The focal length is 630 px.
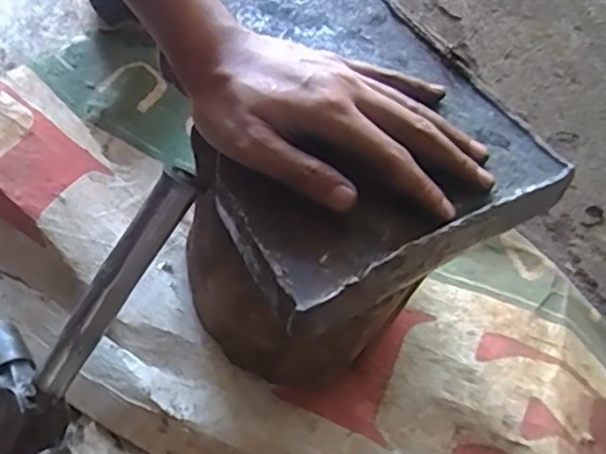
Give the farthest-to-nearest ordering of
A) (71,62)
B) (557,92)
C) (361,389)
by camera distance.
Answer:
(557,92) → (71,62) → (361,389)

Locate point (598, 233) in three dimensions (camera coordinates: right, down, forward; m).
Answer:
(0.284, 0.005, 0.651)

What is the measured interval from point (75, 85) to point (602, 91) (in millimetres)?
569

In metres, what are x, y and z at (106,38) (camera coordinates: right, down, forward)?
(-0.222, -0.213, 0.687)

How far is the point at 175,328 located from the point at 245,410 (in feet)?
0.287

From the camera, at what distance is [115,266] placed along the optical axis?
411 mm

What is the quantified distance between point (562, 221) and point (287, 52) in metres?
0.414

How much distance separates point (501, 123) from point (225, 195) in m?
0.172

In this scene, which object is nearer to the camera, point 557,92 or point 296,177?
point 296,177

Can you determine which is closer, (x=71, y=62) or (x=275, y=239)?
(x=275, y=239)

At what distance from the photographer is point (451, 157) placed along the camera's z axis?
0.349 metres

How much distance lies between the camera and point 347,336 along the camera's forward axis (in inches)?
18.35

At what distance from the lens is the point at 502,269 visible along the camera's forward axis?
59.2 centimetres

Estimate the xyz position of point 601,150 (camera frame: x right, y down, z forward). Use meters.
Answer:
(0.307, -0.081, 0.693)

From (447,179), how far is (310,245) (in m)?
0.082

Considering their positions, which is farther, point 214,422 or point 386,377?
point 386,377

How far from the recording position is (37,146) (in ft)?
1.838

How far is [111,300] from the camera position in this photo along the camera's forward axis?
1.389ft

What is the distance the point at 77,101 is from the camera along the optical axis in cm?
63.0

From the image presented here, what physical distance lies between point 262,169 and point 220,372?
24.7 cm

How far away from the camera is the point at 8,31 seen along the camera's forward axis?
26.26 inches

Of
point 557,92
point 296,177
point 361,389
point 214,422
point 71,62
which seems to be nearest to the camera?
point 296,177

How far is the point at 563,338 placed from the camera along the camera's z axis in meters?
0.542
